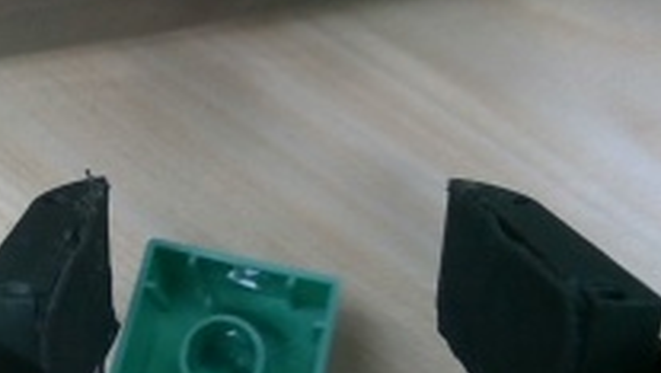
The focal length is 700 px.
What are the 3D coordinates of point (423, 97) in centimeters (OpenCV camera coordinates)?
(1.8, -1.9, 14.9)

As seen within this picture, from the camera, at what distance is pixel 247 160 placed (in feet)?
0.47

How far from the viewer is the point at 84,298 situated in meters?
0.08

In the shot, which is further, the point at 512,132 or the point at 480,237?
the point at 512,132

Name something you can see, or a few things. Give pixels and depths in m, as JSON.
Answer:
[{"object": "green brick", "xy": [225, 361], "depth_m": 0.120}]

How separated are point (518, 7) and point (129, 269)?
3.93 inches

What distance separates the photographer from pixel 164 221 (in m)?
0.14

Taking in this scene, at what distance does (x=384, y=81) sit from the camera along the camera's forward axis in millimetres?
150

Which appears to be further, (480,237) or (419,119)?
(419,119)

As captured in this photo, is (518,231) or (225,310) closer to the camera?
(518,231)

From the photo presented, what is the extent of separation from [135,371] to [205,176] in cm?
4.2

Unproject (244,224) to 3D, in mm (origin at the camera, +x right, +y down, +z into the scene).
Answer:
(-17, 8, 137)

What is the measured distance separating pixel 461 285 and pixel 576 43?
0.264ft

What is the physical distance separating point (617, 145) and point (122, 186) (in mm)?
99

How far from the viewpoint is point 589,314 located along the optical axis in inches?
2.88

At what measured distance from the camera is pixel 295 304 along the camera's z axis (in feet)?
0.41

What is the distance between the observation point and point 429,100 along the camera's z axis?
0.15 metres

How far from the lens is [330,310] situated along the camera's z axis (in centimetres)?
11.6
